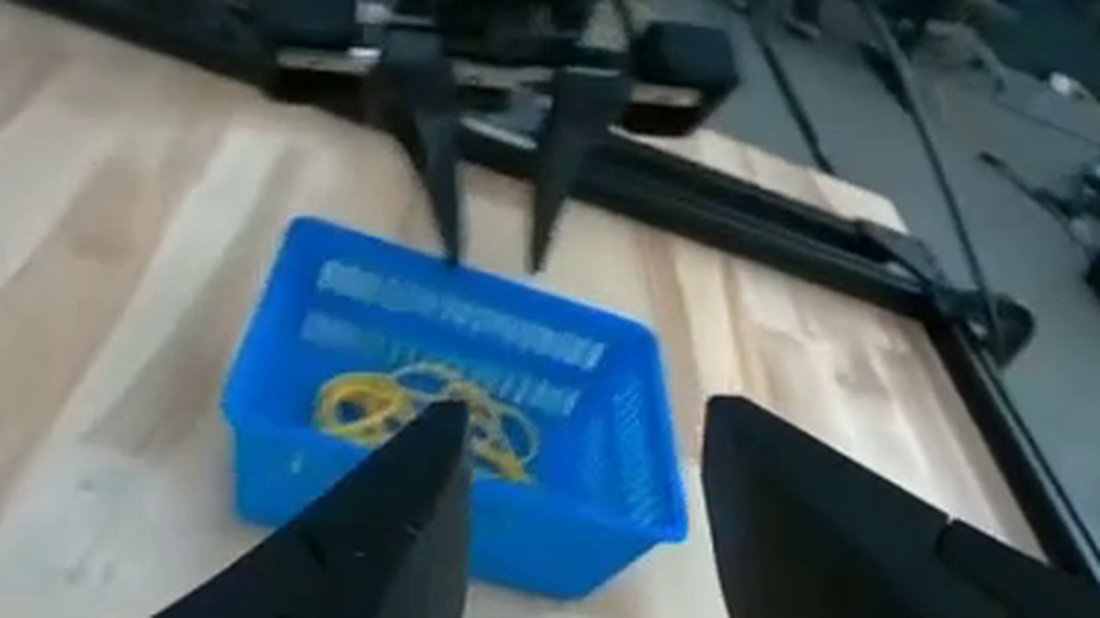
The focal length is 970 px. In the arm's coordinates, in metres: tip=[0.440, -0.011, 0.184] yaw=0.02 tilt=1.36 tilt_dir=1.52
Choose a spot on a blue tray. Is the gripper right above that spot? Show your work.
Blue tray: pixel (548, 539)
Going straight down, the gripper lands: below the picture
Gap right in the picture: about 0.054 m
Gap up in the picture: about 0.136 m
Picture right, in the arm's axes = (cos(yaw), sin(yaw)) = (cos(0.02), sin(0.02)) = (1.000, 0.020)
Picture up, in the arm's axes = (-sin(yaw), cos(yaw)) = (-0.020, 1.000)
Move = gap right * picture right + gap up * picture up = 0.054 * (1.000, 0.020) + 0.136 * (-0.020, 1.000) = (0.051, 0.137) m
Target = tip + move = (0.440, -0.011) + (0.051, 0.137) = (0.491, 0.126) m
Distance to move = sqrt(0.051^2 + 0.137^2) = 0.146 m
Lined up (within 0.02 m)? 0.146 >= 0.02, so no
